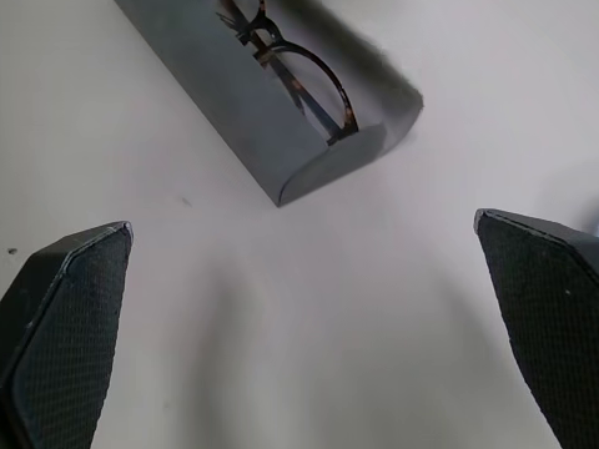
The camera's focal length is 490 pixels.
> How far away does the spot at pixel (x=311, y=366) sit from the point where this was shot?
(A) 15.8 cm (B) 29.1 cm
A
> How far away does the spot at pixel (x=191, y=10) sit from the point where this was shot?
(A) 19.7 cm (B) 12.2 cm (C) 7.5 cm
A
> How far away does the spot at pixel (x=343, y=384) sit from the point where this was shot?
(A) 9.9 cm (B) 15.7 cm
B
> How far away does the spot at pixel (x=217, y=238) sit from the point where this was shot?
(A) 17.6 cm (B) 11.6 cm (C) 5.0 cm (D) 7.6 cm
A
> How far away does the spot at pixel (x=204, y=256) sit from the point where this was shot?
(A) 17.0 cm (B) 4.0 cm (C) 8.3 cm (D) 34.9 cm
A
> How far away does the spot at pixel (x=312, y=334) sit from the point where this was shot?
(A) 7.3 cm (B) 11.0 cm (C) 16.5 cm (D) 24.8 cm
C
